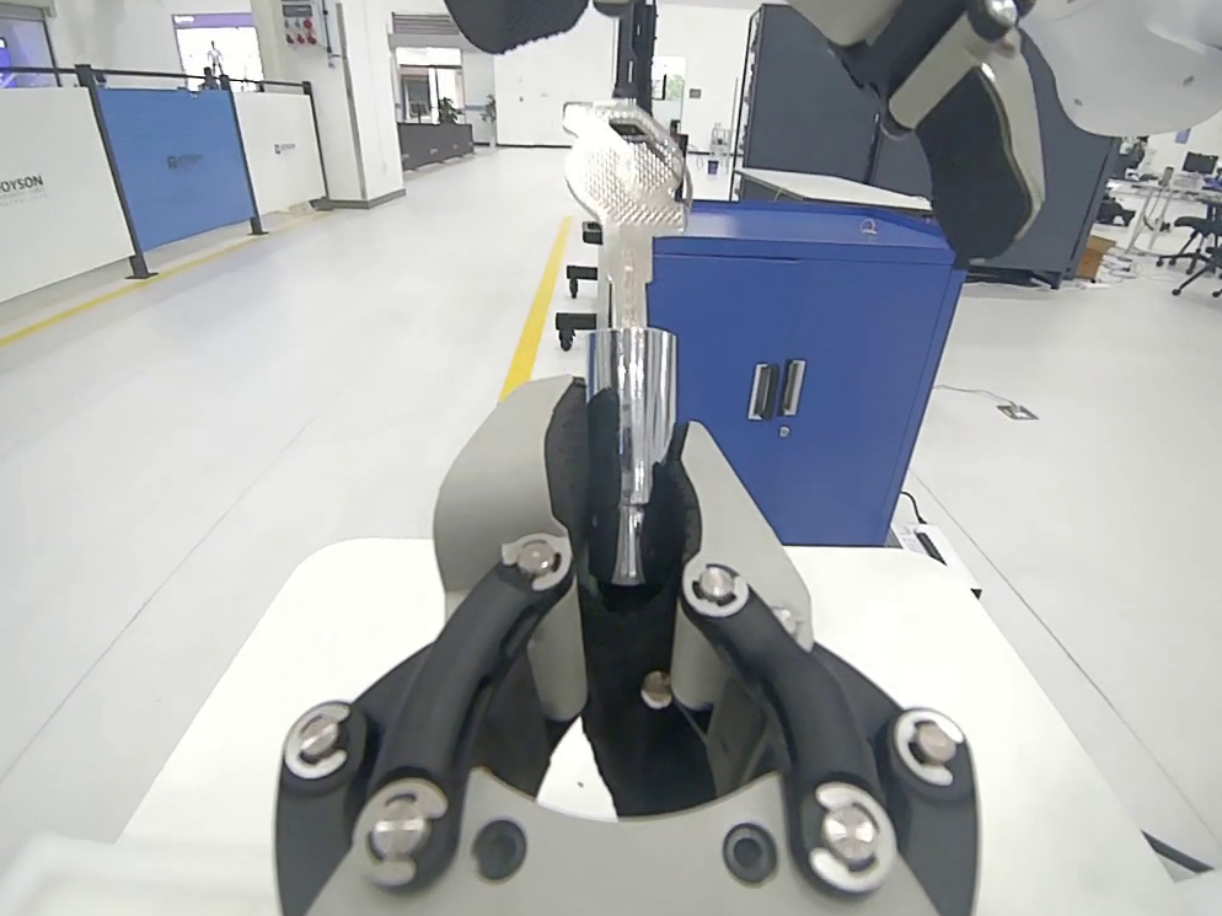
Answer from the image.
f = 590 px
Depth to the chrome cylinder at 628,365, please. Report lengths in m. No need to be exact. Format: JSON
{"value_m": 0.12}
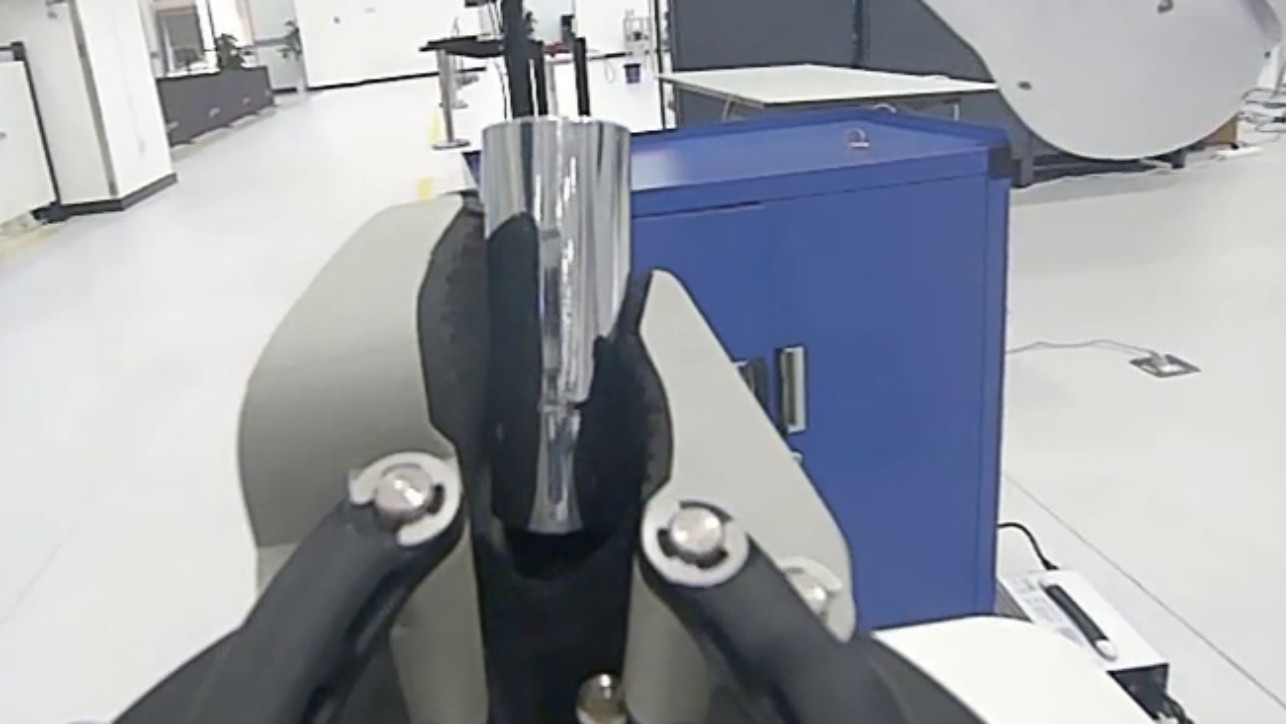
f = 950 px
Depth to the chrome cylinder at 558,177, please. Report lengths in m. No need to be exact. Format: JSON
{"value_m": 0.12}
